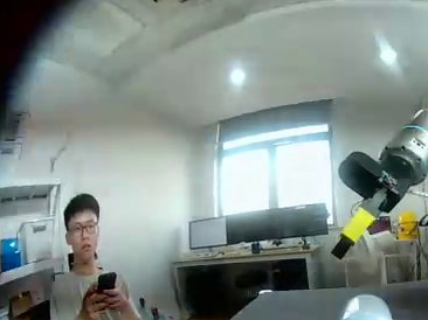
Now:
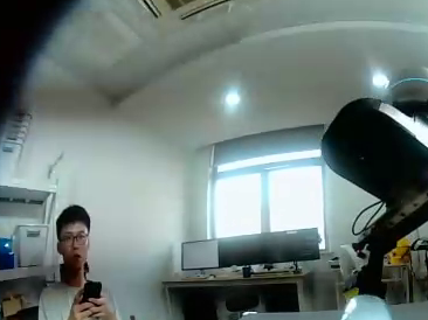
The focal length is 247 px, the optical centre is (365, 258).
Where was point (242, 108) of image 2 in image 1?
[247, 86]
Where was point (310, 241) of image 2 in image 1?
[318, 216]
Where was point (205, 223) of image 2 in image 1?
[212, 201]
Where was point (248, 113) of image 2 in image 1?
[254, 91]
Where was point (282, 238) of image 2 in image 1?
[290, 214]
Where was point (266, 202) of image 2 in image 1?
[273, 178]
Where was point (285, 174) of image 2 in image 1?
[293, 149]
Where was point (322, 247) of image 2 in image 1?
[330, 221]
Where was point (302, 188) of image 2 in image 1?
[309, 163]
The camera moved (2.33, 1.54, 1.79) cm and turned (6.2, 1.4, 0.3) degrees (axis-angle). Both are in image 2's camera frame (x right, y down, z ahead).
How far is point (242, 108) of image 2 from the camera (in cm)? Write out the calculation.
Same point in image 1: (247, 86)
Lens distortion: too large to triangulate
Estimated depth ≈ 209.8 cm
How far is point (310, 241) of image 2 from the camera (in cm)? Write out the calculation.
Same point in image 1: (318, 216)
Lens distortion: small
Corrected for the turn = (318, 216) rotated by (-6.2, -1.4, -0.3) degrees = (312, 243)
Parallax in x = 312 − 310 = 2 px, too small to triangulate
Estimated depth ≈ 240.4 cm
